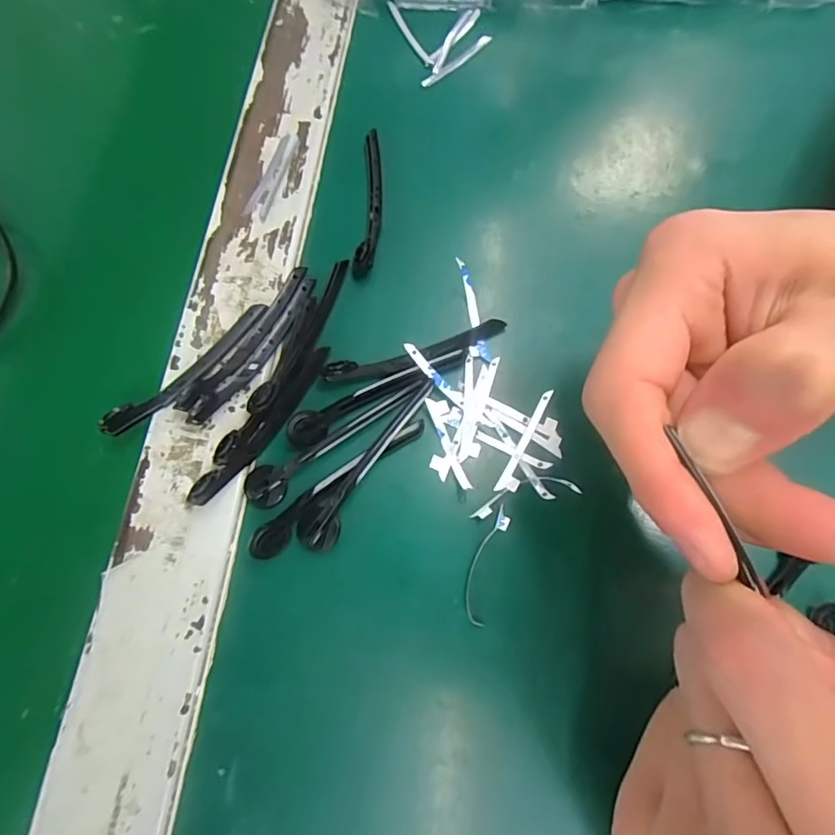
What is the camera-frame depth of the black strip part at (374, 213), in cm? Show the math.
Edge pixels: (377, 131), (360, 280)
Actual span across the line of sight: about 6.4 cm
Span in the image = sqrt((377 - 360)^2 + (280 - 131)^2) = 150 px
Focal length: about 520 px
Depth = focal length * actual span / span in the image = 520 * 6.4 / 150 = 22.2 cm
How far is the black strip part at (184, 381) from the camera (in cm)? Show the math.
Edge pixels: (101, 431), (267, 308)
Actual span across the line of sight: about 7.8 cm
Span in the image = sqrt((267 - 101)^2 + (431 - 308)^2) = 207 px
Depth = focal length * actual span / span in the image = 520 * 7.8 / 207 = 19.6 cm
